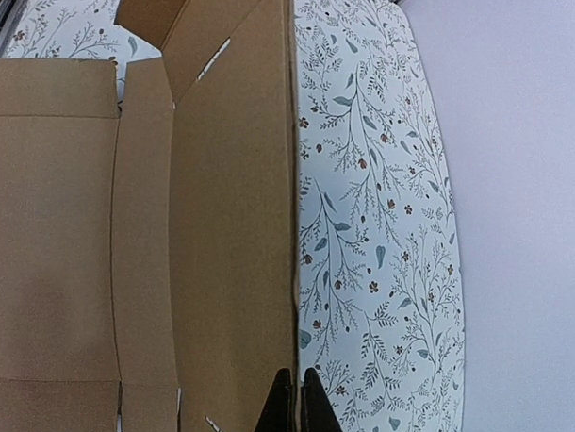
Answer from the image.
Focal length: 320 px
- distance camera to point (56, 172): 9 in.
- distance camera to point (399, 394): 16 in.
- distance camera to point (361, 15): 21 in.
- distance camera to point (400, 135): 20 in.
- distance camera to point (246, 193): 6 in.
